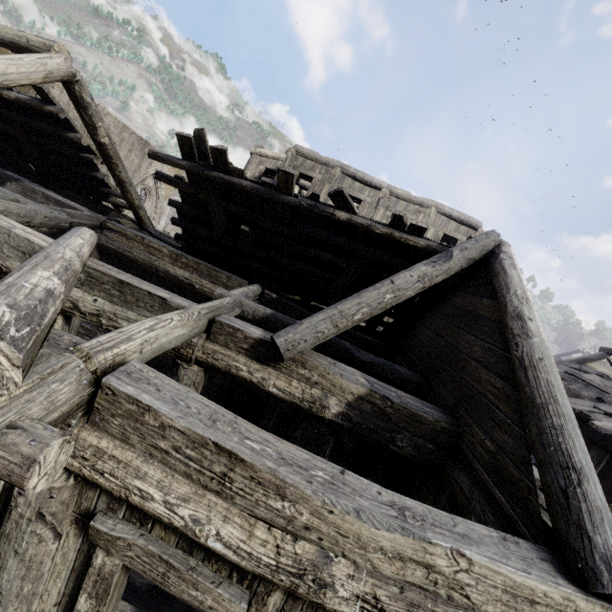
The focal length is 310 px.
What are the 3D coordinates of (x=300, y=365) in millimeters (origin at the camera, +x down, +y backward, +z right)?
(909, -4656, -80)

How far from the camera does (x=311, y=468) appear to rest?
242 centimetres

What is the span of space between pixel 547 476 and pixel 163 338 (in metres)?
4.02

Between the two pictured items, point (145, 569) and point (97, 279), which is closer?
point (145, 569)

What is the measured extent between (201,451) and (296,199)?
5789mm

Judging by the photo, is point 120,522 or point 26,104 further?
point 26,104

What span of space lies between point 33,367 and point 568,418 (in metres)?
4.66

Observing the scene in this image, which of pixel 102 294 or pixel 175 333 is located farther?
pixel 102 294

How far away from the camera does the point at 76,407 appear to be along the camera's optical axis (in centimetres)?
220

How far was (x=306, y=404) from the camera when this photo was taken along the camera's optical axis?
4.64 m

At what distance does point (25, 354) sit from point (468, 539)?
3.24 meters

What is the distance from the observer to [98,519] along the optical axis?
2342mm

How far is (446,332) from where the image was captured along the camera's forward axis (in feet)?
21.3

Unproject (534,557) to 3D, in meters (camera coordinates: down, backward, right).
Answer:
(1.98, -2.41, 1.79)

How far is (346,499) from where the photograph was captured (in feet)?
7.48

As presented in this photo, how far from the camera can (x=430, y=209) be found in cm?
1308

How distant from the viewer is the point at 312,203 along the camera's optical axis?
22.2ft

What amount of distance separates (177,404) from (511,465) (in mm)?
3637

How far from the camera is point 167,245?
8828 mm

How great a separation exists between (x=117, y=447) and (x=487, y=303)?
18.8 ft

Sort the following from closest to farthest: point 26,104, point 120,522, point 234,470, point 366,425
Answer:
1. point 234,470
2. point 120,522
3. point 366,425
4. point 26,104

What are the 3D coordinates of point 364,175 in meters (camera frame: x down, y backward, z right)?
(-5.66, -13.26, 2.55)

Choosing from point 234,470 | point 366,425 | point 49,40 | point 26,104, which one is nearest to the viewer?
point 234,470
